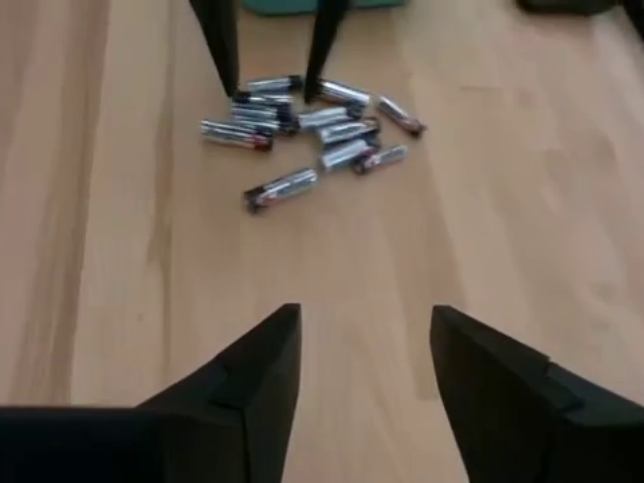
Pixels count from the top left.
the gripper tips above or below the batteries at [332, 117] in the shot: below
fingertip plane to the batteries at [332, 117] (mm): 233
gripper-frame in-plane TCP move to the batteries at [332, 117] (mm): left by 9; up by 30
